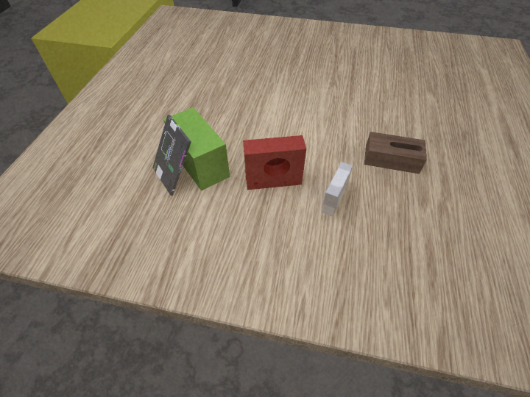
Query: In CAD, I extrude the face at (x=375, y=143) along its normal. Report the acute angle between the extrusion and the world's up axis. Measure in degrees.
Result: roughly 0 degrees
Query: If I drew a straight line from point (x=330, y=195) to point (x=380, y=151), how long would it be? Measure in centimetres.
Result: roughly 13.4cm
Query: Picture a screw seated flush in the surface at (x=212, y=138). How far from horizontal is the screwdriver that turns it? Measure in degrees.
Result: roughly 90 degrees
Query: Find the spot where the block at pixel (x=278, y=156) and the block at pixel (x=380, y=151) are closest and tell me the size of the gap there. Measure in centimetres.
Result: roughly 11.0cm
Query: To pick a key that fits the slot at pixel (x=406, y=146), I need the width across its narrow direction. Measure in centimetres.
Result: roughly 1.2cm
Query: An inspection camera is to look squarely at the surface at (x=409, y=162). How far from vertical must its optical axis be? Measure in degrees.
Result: roughly 90 degrees
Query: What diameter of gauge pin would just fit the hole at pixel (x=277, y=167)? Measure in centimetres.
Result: roughly 3.9cm
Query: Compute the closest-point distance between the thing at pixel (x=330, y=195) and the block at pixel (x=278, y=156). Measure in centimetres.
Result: roughly 4.6cm
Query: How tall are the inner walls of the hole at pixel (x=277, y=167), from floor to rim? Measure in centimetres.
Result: roughly 2.3cm
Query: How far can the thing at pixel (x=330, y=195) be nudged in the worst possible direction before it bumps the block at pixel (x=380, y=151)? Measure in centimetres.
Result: roughly 5.9cm
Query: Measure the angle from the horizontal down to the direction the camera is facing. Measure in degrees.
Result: roughly 52 degrees
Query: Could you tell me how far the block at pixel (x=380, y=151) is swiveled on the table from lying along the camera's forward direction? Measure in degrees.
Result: roughly 76 degrees
